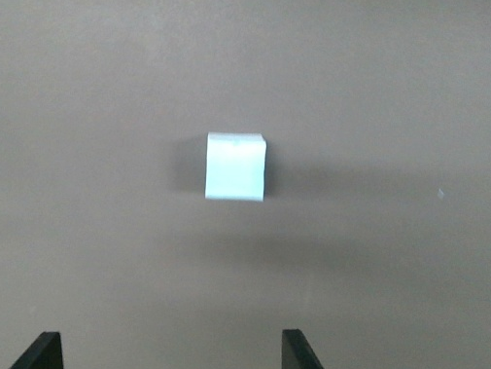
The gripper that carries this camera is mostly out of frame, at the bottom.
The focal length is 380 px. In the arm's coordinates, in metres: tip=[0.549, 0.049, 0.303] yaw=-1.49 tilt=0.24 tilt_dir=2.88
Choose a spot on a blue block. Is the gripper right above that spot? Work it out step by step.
Blue block: at (236, 155)
Spot straight below the gripper: (208, 186)
Offset right in the image ≈ 0.031 m
Offset up in the image ≈ 0.048 m
Image right, in the arm's axes = (cos(yaw), sin(yaw)) = (cos(-1.49), sin(-1.49)) = (0.081, -0.997)
Image up, in the arm's axes = (-sin(yaw), cos(yaw)) = (0.997, 0.081)
Move = offset right × image right + offset up × image up = 0.031 × (0.081, -0.997) + 0.048 × (0.997, 0.081) = (0.050, -0.027) m
Goal = tip + move = (0.549, 0.049) + (0.050, -0.027) = (0.599, 0.022) m
Length of the move = √(0.050² + (-0.027)²) = 0.057 m
Lined up (within 0.02 m)? 0.057 ≥ 0.02, so no
